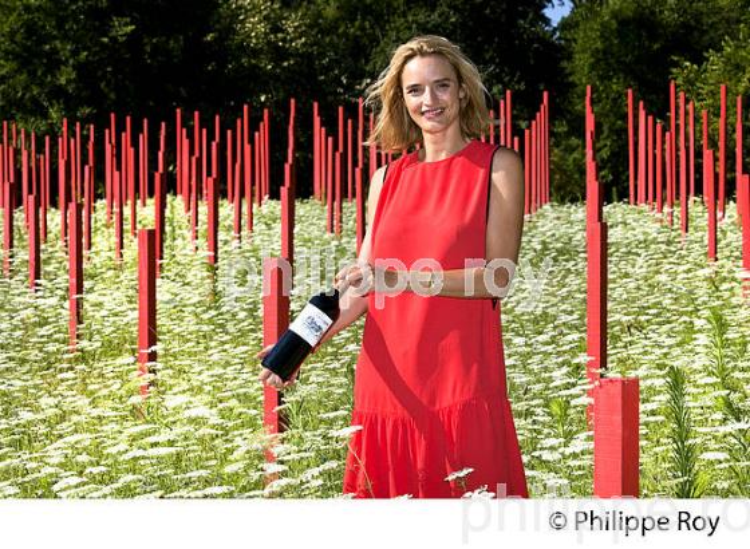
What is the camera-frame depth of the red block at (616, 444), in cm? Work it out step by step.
Edges: (616, 377), (616, 497)
Real span across the line of sight ≈ 25.1 cm
Apparent span = 497 - 377 = 120 px
Focal length ≈ 1370 px
Distance = focal length × real span / apparent span = 1370 × 25.1 / 120 = 286.6 cm
